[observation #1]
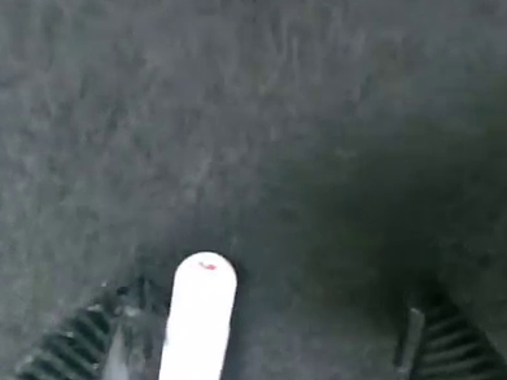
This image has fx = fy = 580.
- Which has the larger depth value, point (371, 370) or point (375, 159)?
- point (371, 370)
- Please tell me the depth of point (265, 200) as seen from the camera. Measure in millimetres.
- 105 mm
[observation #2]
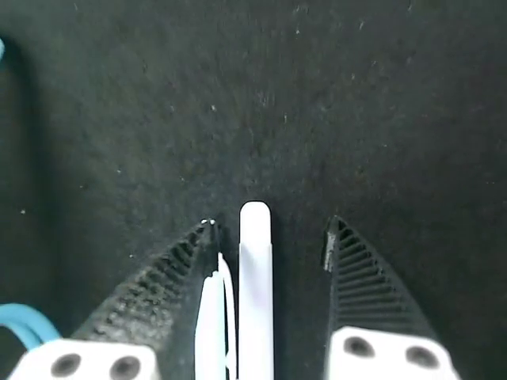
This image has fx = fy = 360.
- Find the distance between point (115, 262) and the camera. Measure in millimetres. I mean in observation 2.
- 148 mm
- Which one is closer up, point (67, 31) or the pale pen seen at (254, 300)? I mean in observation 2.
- the pale pen seen at (254, 300)
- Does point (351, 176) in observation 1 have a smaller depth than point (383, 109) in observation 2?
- yes
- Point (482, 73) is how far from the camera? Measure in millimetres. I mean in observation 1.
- 94 mm
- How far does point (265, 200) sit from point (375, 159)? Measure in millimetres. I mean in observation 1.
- 20 mm
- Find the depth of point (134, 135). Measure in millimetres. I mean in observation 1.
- 100 mm
